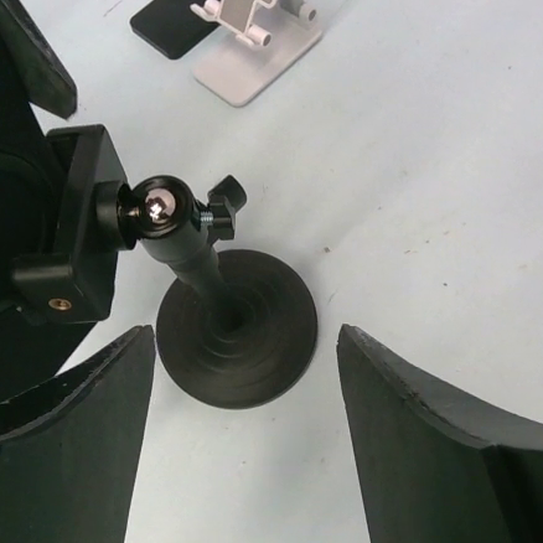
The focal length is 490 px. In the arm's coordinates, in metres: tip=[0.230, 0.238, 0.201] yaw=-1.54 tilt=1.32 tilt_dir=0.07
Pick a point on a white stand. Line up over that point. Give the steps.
White stand: pixel (233, 61)
Going straight down, the gripper lands at: (291, 422)
Gap right in the picture ≈ -0.037 m
Gap up in the picture ≈ 0.307 m
Picture right, in the arm's axes = (cos(yaw), sin(yaw)) = (cos(-1.54), sin(-1.54)) = (0.031, -1.000)
Picture up, in the arm's axes = (-sin(yaw), cos(yaw)) = (1.000, 0.031)
Move = gap right · picture right + gap up · picture up = -0.037 · (0.031, -1.000) + 0.307 · (1.000, 0.031) = (0.306, 0.047) m
New position = tip + move = (0.230, 0.238) + (0.306, 0.047) = (0.536, 0.285) m
Length of the move = √(0.306² + 0.047²) = 0.310 m
Lined up to begin with (within 0.02 m)? 0.310 ≥ 0.02, so no
